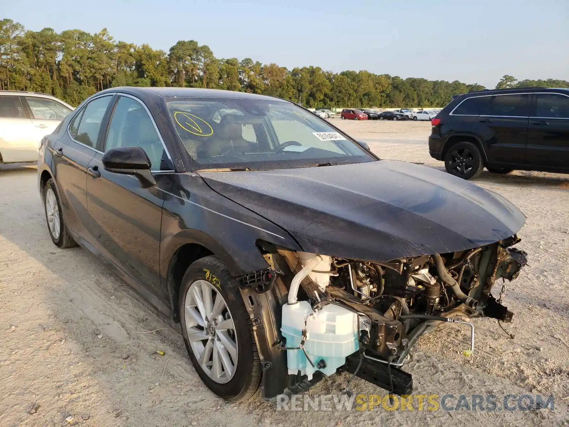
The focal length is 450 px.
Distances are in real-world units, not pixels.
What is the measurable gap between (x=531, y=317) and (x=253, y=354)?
2.35m

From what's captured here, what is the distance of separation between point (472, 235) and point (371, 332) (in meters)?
0.68

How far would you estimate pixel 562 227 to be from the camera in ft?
18.7

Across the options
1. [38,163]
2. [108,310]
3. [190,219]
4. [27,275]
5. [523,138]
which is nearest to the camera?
[190,219]

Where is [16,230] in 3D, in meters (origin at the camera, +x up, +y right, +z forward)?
(-0.21, -3.32, 5.57)

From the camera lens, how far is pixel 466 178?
9344 mm

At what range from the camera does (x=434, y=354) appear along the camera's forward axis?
2869mm

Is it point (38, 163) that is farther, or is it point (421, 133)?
point (421, 133)

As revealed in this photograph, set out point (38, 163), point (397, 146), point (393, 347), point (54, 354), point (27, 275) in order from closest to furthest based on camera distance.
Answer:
point (393, 347)
point (54, 354)
point (27, 275)
point (38, 163)
point (397, 146)

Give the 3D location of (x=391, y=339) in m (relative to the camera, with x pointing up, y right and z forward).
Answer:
(-0.56, 0.47, 2.00)

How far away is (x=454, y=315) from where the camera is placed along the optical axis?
2492 millimetres

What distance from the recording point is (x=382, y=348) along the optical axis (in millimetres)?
2012

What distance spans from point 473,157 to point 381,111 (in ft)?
210

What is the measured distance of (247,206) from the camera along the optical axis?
88.4 inches

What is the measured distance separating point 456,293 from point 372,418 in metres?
0.83

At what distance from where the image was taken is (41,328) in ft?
10.5

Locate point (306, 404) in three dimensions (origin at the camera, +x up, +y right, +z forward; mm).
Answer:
(-1023, 117, 2404)

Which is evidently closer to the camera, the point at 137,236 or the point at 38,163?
the point at 137,236

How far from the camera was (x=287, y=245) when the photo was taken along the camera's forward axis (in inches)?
79.4

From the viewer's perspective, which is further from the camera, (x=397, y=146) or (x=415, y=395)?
(x=397, y=146)

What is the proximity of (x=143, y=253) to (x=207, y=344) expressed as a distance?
2.70 ft

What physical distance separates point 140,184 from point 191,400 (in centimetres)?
133

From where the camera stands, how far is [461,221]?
7.41 feet
